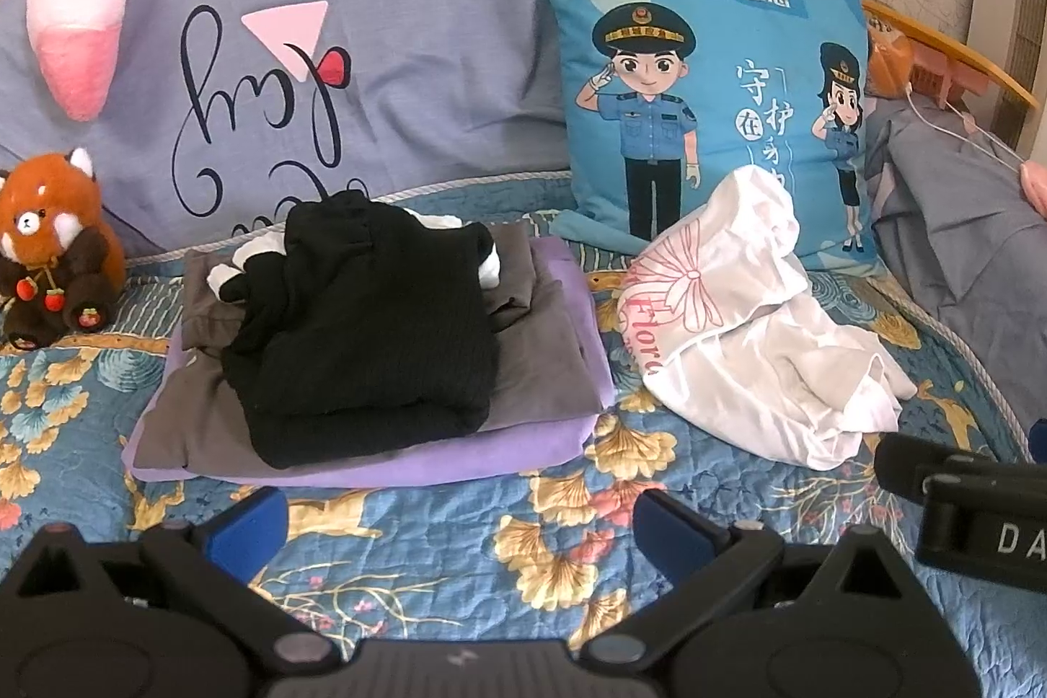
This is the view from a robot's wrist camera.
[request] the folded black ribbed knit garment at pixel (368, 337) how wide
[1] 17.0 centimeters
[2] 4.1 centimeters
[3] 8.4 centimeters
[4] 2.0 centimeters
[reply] 1
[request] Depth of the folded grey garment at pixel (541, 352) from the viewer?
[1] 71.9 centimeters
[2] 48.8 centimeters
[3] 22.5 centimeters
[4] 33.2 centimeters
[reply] 4
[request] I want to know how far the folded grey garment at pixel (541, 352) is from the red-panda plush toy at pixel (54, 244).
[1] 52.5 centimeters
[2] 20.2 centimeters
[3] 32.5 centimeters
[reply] 1
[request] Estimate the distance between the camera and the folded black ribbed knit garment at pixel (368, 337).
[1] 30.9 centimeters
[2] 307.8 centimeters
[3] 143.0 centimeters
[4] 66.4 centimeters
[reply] 1
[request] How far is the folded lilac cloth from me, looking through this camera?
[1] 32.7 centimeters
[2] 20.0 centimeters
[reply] 1
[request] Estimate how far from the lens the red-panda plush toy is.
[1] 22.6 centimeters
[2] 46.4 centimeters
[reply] 2
